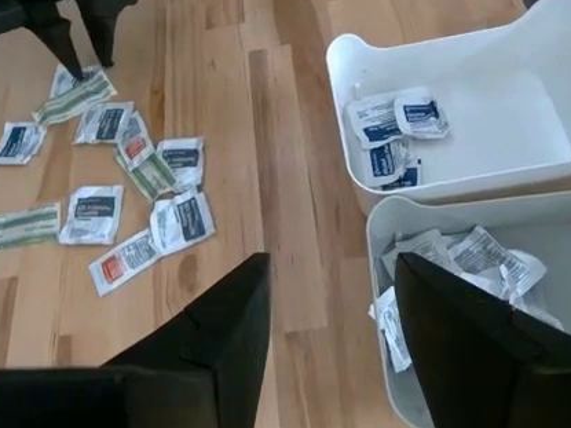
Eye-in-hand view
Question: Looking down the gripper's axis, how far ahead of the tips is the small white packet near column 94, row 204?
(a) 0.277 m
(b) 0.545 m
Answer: (a)

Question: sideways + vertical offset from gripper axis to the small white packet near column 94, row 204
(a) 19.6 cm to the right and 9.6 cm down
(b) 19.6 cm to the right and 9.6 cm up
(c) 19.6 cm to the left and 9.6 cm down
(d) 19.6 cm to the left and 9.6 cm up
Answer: (c)

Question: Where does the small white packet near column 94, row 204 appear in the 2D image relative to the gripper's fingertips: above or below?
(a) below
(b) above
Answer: (b)

